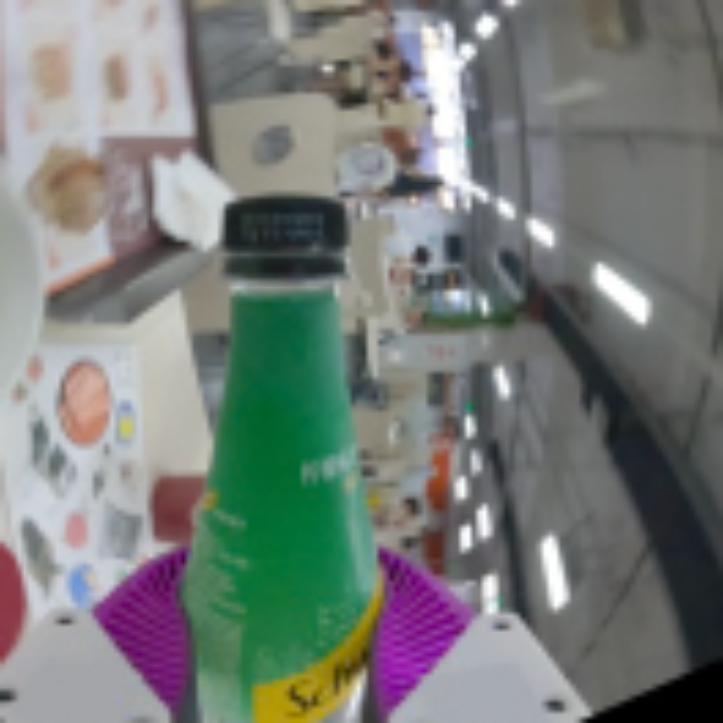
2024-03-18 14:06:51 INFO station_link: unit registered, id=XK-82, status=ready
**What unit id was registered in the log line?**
XK-82

**From the camera, how far is pixel (566, 161)? Tell me briefly.**
The scene depth at pixel (566, 161) is 5.58 m.

**Let me know the depth of pixel (24, 517). Tell me briefly.**
The camera sees pixel (24, 517) at a depth of 0.21 m.

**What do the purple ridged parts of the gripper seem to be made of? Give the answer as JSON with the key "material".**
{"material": "flexible plastic or rubber"}

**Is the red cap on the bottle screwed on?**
The cap is on, but it's black.

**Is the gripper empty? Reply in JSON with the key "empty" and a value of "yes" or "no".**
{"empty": "no"}

**For this image, determine the depth of the green bottle at (298, 457). Answer in a sentence.**
The picture puts the green bottle at (298, 457) at a depth of 0.09 m.

